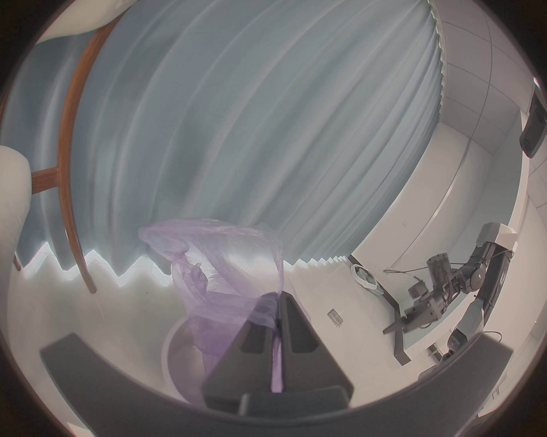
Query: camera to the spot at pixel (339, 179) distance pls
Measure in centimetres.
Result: about 67.8 cm
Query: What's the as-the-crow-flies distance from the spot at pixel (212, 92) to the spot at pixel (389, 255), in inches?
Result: about 95.6 in
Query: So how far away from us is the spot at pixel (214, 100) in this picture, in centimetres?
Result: about 26.3 cm
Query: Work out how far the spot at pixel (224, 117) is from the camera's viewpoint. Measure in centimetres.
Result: about 26.8 cm
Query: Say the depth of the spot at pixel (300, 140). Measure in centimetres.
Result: about 44.8 cm
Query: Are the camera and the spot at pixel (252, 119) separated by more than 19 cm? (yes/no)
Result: yes
